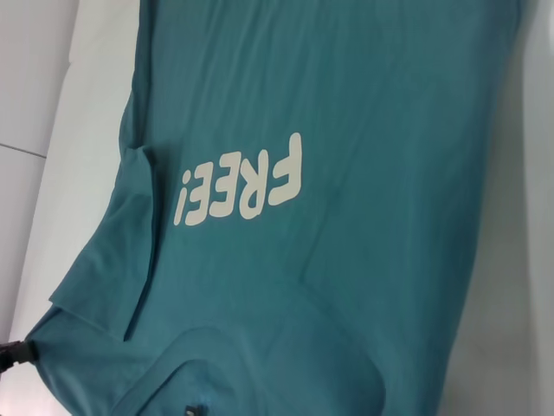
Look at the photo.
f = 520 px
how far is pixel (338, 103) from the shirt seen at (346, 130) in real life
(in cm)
2.3 cm.

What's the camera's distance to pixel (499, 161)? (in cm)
24.8 cm.

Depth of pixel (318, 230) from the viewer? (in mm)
320 mm.

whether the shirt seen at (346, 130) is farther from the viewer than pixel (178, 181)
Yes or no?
No.

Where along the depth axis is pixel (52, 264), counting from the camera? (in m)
0.774 m.

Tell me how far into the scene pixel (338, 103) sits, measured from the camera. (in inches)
13.3 in.

